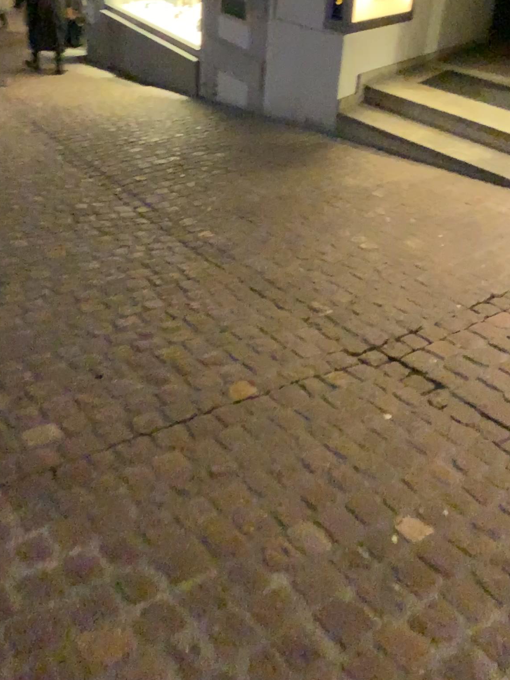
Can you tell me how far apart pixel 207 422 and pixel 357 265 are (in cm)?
137

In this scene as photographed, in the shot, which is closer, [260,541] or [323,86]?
[260,541]

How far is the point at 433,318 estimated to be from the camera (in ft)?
9.07

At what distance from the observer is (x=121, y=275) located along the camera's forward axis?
3.07 meters

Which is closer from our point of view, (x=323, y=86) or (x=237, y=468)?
(x=237, y=468)

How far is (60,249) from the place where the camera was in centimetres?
331

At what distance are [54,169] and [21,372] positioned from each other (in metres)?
2.65

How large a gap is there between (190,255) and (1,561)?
1.93 meters

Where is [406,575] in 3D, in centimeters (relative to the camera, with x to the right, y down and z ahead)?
(34, 53, 162)

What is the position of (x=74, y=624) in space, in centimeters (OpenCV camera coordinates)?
(-36, 57, 146)

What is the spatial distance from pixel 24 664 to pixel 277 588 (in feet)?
1.72

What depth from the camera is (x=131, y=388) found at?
7.44 ft

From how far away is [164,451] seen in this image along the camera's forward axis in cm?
198

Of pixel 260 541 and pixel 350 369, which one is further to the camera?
pixel 350 369

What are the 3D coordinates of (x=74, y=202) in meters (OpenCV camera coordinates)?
(-1.02, -0.78, 3.96)

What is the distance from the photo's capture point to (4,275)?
301cm

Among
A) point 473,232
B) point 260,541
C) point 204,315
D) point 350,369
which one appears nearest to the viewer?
point 260,541

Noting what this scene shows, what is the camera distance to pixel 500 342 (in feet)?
8.53

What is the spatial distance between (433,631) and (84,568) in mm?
761

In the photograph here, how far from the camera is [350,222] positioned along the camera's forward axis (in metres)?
3.64

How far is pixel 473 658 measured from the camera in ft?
4.72

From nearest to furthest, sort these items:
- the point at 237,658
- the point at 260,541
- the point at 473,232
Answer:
the point at 237,658 → the point at 260,541 → the point at 473,232

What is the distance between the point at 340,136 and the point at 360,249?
1838 mm
